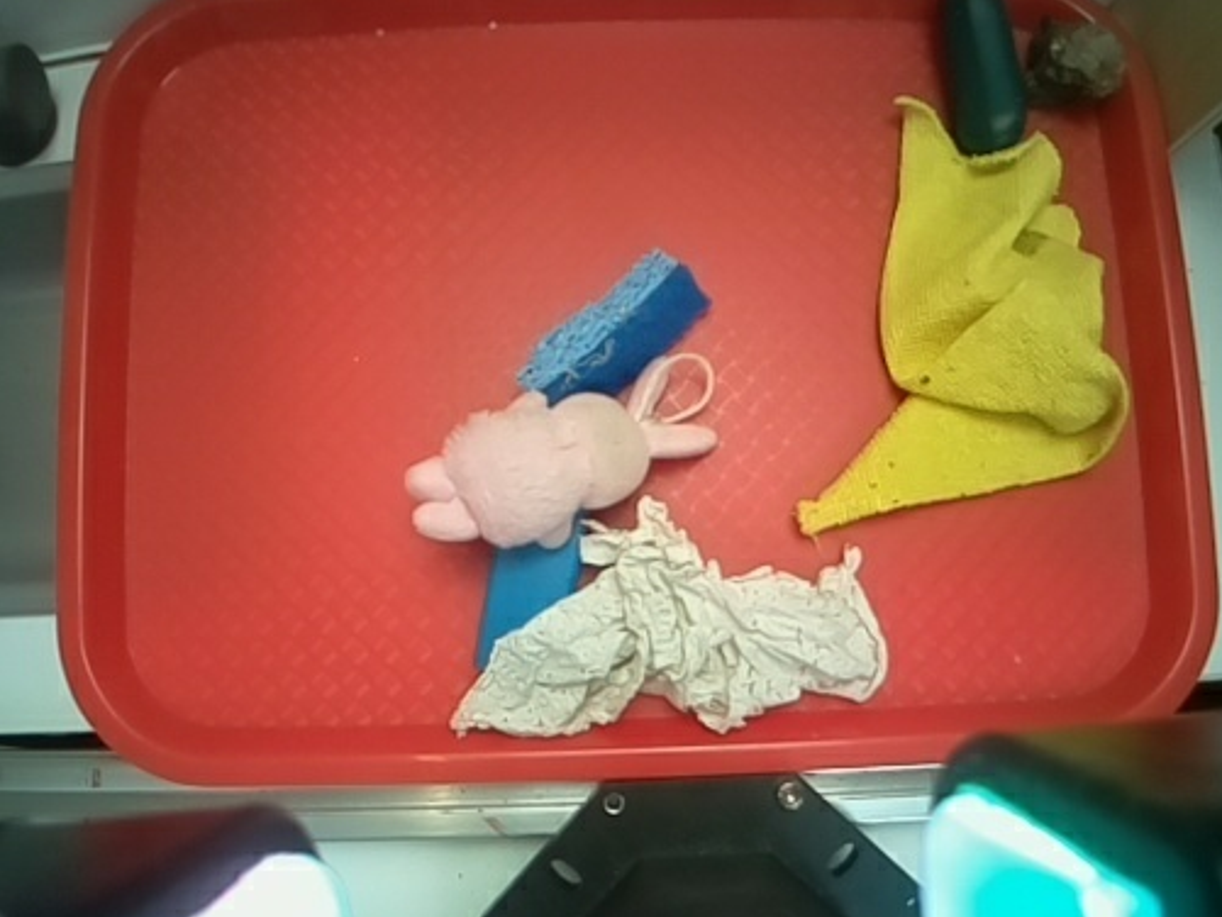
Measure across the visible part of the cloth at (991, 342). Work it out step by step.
Actual size ≈ 13.8 cm
Edge pixels: (953, 498), (1043, 134)
Size in pixels = √((1043 − 953)² + (498 − 134)²) = 375 px
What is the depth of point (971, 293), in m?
0.27
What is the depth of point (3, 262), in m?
0.29
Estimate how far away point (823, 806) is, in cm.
26.7
